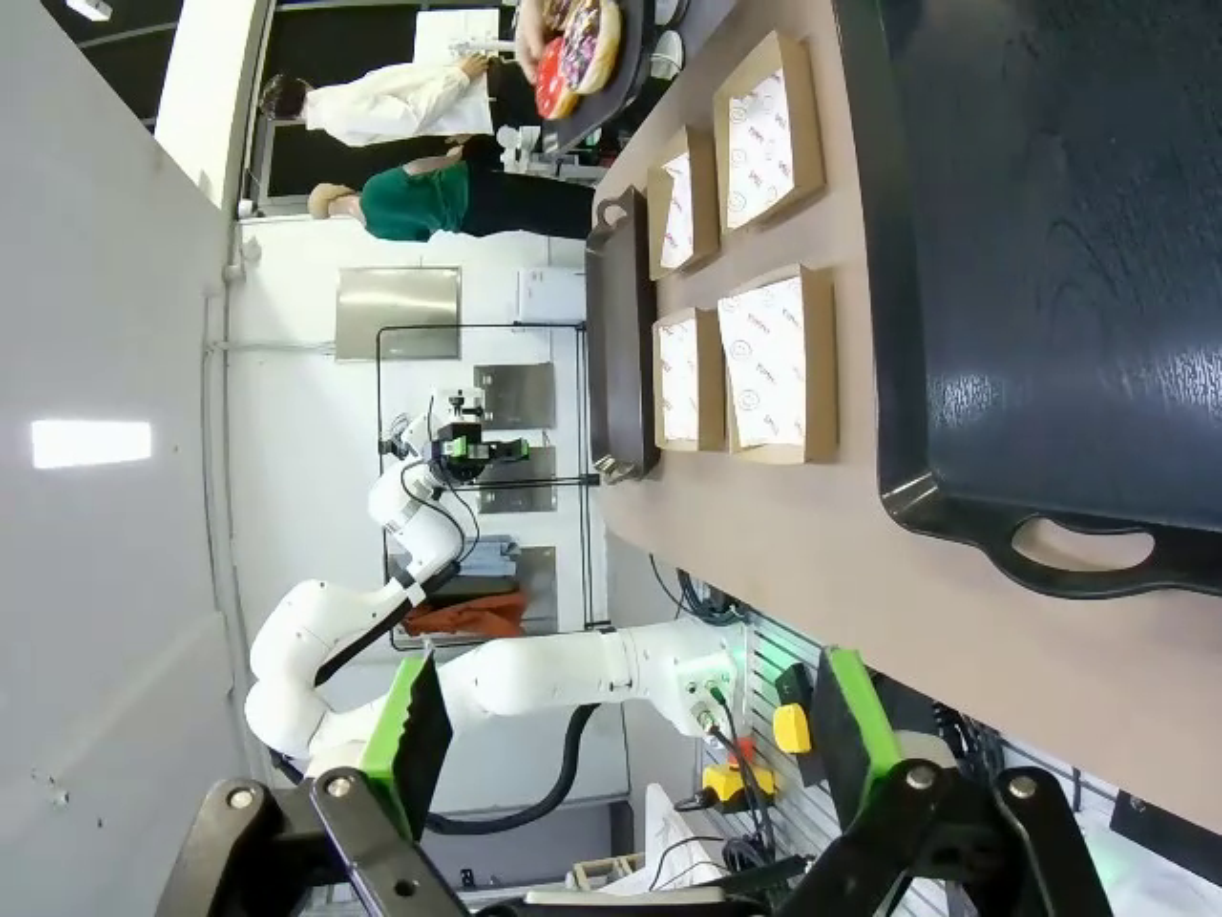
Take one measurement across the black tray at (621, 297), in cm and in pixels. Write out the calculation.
Physical size ≈ 39.8 cm
Edge pixels: (618, 198), (625, 478)
Size in pixels = √((625 − 618)² + (478 − 198)²) = 280 px
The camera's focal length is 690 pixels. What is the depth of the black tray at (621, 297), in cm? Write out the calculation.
Depth = focal length × physical size / size in pixels = 690 × 39.8 / 280 = 98.1 cm
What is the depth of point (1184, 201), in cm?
19.6
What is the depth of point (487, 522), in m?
4.107
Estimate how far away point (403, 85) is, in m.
1.986
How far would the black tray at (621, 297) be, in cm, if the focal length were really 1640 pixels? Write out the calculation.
Depth = focal length × physical size / size in pixels = 1640 × 39.8 / 280 = 233.1 cm
